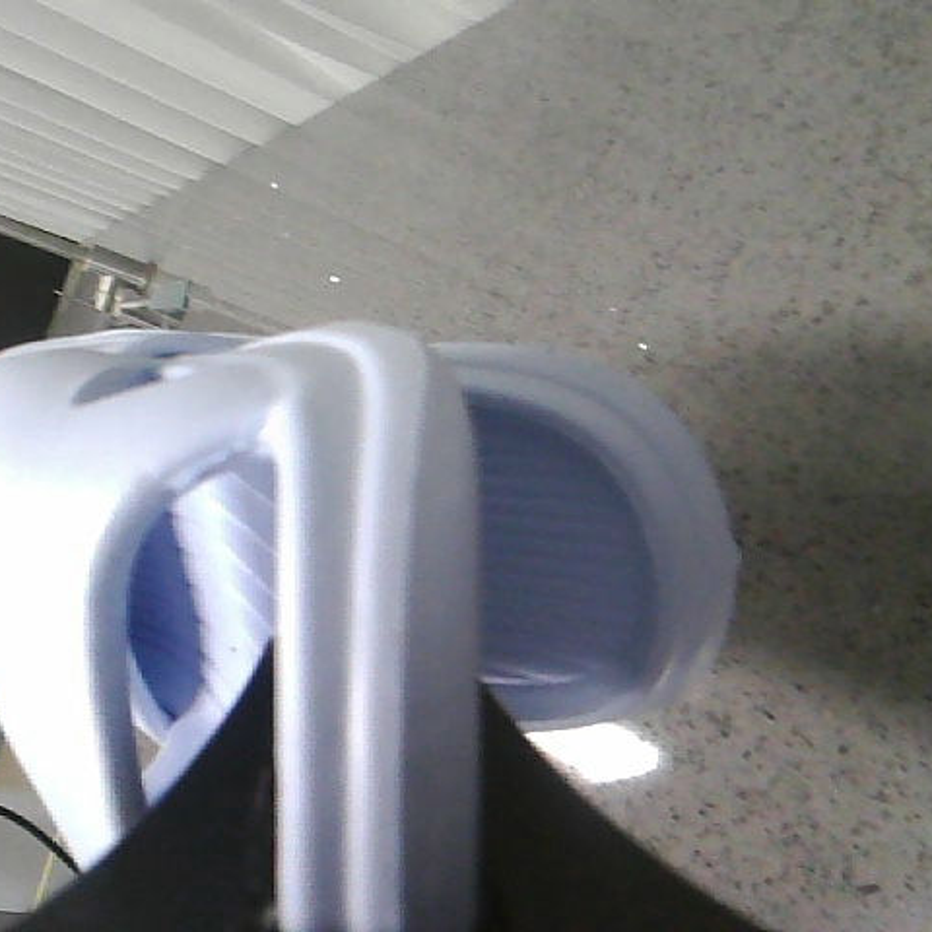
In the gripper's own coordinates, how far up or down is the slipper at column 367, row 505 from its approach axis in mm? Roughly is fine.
36 mm up

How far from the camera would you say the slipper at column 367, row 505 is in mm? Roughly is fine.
approx. 84 mm

